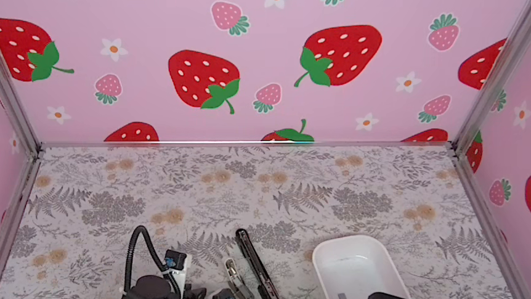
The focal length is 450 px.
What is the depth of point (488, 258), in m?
1.02
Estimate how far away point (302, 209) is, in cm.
110.3
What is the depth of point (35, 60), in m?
1.07
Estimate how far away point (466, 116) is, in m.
1.21
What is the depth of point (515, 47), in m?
1.02
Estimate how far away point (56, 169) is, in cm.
118.9
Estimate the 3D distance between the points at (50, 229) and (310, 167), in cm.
67.1
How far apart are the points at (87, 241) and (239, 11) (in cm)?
62.5
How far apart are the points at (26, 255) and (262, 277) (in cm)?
53.7
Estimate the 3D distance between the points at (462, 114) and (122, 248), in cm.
95.2
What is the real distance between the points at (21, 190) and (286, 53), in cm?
77.8
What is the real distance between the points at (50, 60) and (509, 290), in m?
1.16
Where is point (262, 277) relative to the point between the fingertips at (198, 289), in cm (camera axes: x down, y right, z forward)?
-1.2, 13.5, 5.8
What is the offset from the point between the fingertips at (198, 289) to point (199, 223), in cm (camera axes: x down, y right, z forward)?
-11.9, -0.7, 17.4
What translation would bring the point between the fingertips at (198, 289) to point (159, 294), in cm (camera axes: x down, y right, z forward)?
-3.8, -4.7, -20.7
